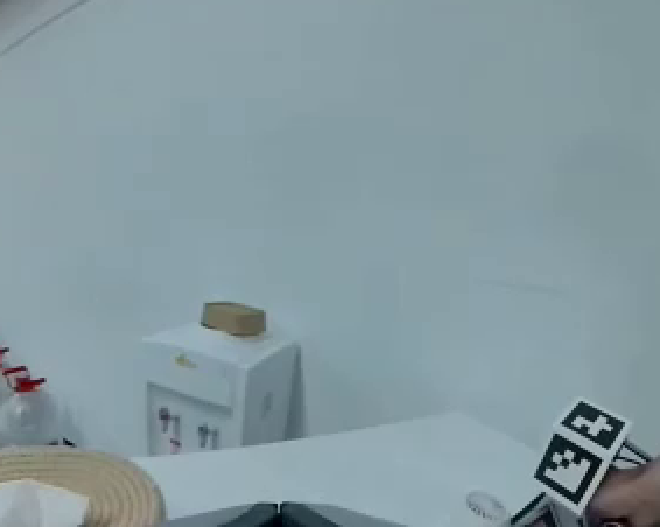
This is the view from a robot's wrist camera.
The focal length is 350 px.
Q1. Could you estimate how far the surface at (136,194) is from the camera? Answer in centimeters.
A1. 110.4 cm

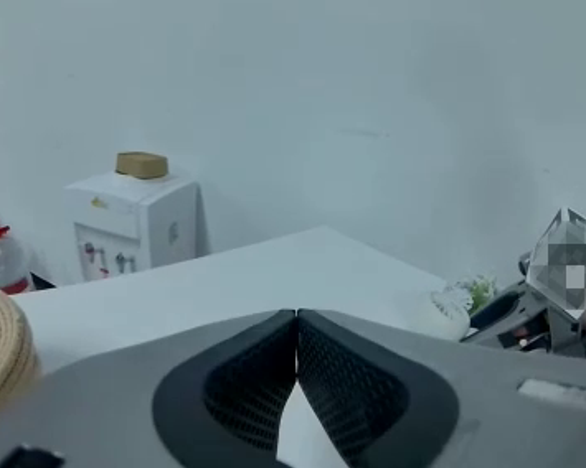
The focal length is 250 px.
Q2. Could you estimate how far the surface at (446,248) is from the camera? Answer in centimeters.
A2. 84.1 cm

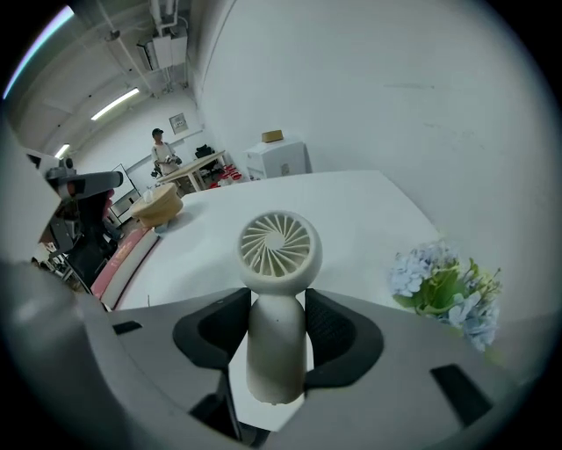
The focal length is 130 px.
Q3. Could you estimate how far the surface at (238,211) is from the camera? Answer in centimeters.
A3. 37.0 cm

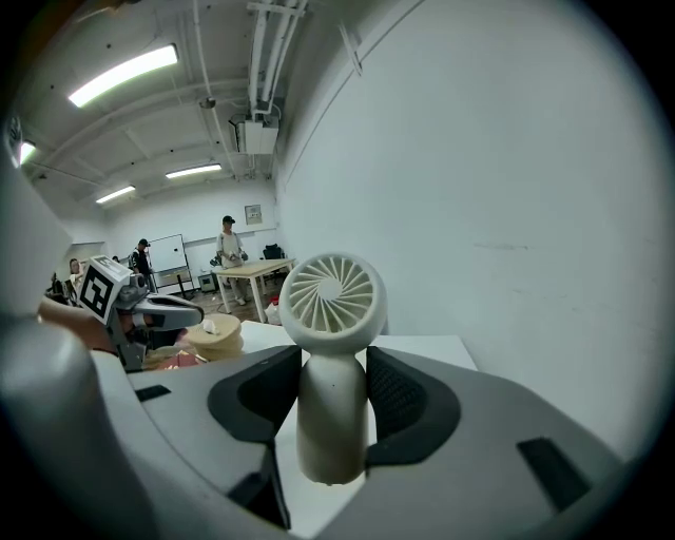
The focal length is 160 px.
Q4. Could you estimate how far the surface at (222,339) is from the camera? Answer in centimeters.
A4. 39.6 cm

